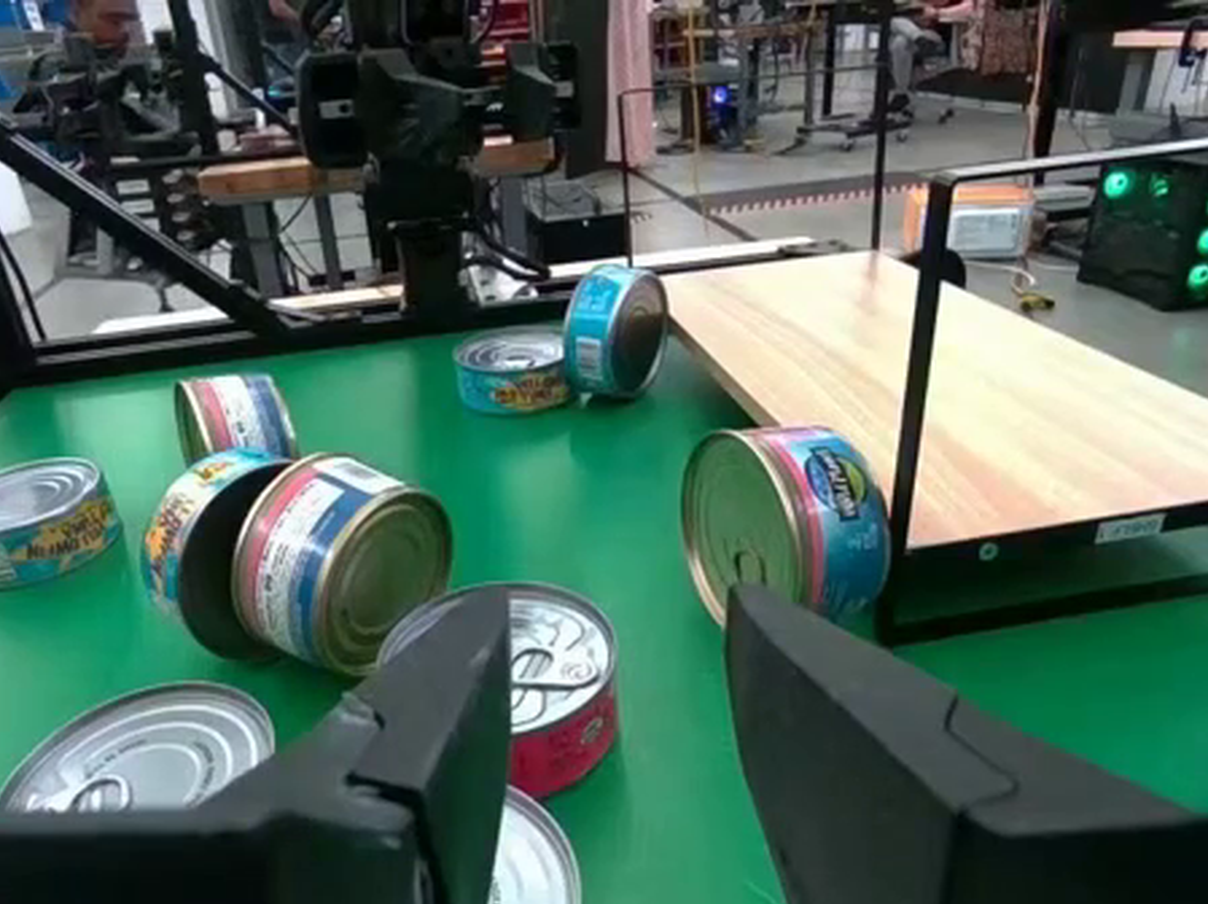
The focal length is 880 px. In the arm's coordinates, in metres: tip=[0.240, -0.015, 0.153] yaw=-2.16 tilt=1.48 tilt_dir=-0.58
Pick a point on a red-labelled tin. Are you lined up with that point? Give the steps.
Red-labelled tin: pixel (560, 630)
Going straight down, the gripper lands: below the image
Error right in the image ~ -0.010 m
Error up in the image ~ 0.177 m
Image right, in the arm's axes = (cos(yaw), sin(yaw)) = (cos(-2.16), sin(-2.16)) = (-0.556, -0.831)
Image up, in the arm's axes = (-sin(yaw), cos(yaw)) = (0.831, -0.556)
Move = error right * image right + error up * image up = -0.010 * (-0.556, -0.831) + 0.177 * (0.831, -0.556) = (0.153, -0.090) m
Goal = tip + move = (0.240, -0.015) + (0.153, -0.090) = (0.393, -0.105) m
Length of the move = sqrt(0.153**2 + (-0.090)**2) = 0.178 m
Lined up (within 0.02 m)? 0.178 >= 0.02, so no
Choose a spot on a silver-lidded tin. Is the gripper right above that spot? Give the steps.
Silver-lidded tin: pixel (154, 751)
Going straight down, the gripper lands: below the image
Error right in the image ~ -0.146 m
Error up in the image ~ 0.129 m
Image right, in the arm's axes = (cos(yaw), sin(yaw)) = (cos(-2.16), sin(-2.16)) = (-0.556, -0.831)
Image up, in the arm's axes = (-sin(yaw), cos(yaw)) = (0.831, -0.556)
Move = error right * image right + error up * image up = -0.146 * (-0.556, -0.831) + 0.129 * (0.831, -0.556) = (0.188, 0.050) m
Goal = tip + move = (0.240, -0.015) + (0.188, 0.050) = (0.428, 0.035) m
Length of the move = sqrt(0.188**2 + 0.050**2) = 0.195 m
Lined up (within 0.02 m)? 0.195 >= 0.02, so no
